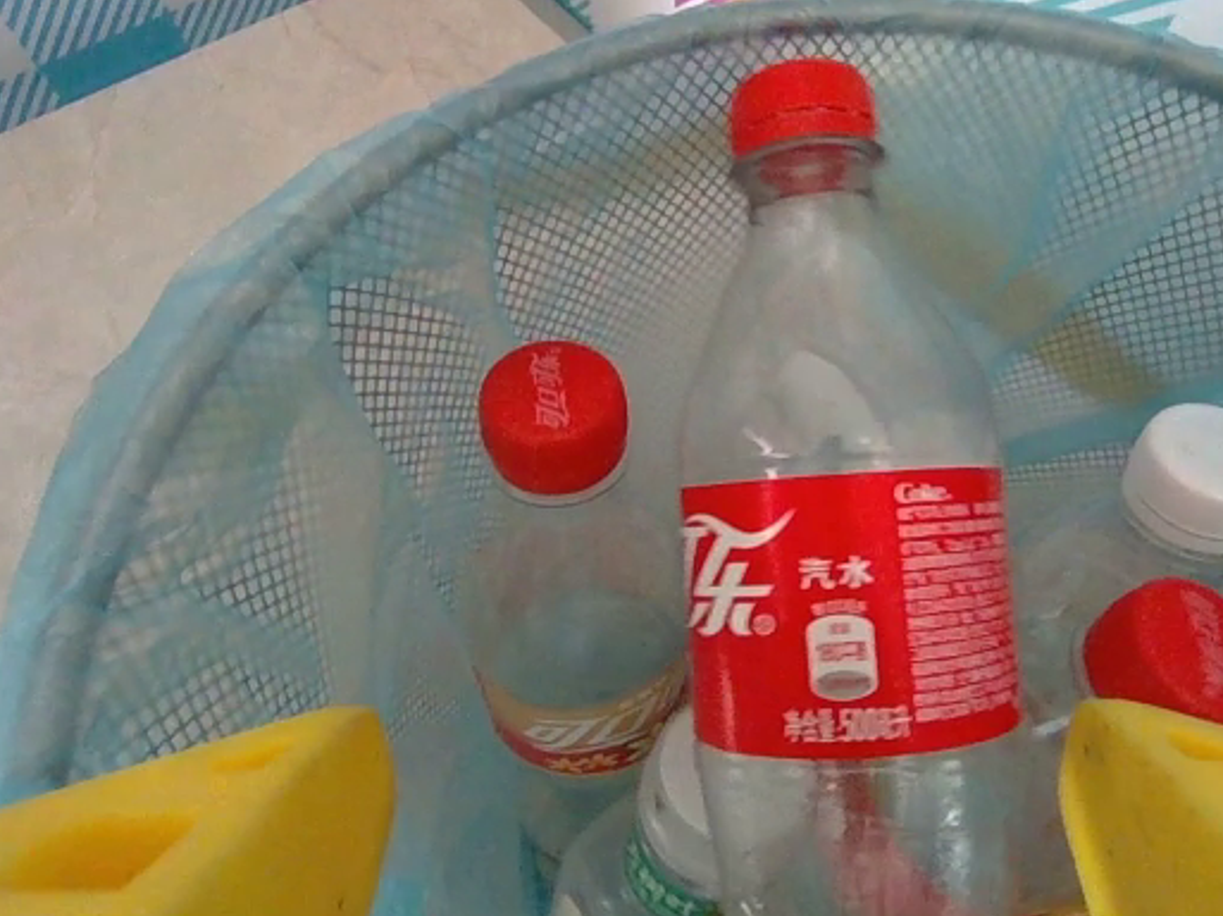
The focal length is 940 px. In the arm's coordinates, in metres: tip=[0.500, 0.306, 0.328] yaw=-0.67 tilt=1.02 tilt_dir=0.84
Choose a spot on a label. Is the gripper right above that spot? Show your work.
Label: pixel (852, 619)
Going straight down, the gripper lands at: (664, 891)
Offset right in the image ≈ 0.026 m
Offset up in the image ≈ 0.032 m
Image right, in the arm's axes = (cos(yaw), sin(yaw)) = (cos(-0.67), sin(-0.67)) = (0.784, -0.621)
Image up, in the arm's axes = (-sin(yaw), cos(yaw)) = (0.621, 0.784)
Move = offset right × image right + offset up × image up = 0.026 × (0.784, -0.621) + 0.032 × (0.621, 0.784) = (0.040, 0.009) m
Target = tip + move = (0.500, 0.306) + (0.040, 0.009) = (0.540, 0.315) m
Length of the move = √(0.040² + 0.009²) = 0.041 m
Lined up (within 0.02 m)? 0.041 ≥ 0.02, so no
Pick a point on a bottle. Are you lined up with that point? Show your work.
Bottle: pixel (842, 475)
Going straight down, the gripper lands at: (664, 891)
Offset right in the image ≈ 0.025 m
Offset up in the image ≈ 0.054 m
Image right, in the arm's axes = (cos(yaw), sin(yaw)) = (cos(-0.67), sin(-0.67)) = (0.784, -0.621)
Image up, in the arm's axes = (-sin(yaw), cos(yaw)) = (0.621, 0.784)
Move = offset right × image right + offset up × image up = 0.025 × (0.784, -0.621) + 0.054 × (0.621, 0.784) = (0.053, 0.027) m
Target = tip + move = (0.500, 0.306) + (0.053, 0.027) = (0.553, 0.333) m
Length of the move = √(0.053² + 0.027²) = 0.059 m
Lined up (within 0.02 m)? 0.059 ≥ 0.02, so no
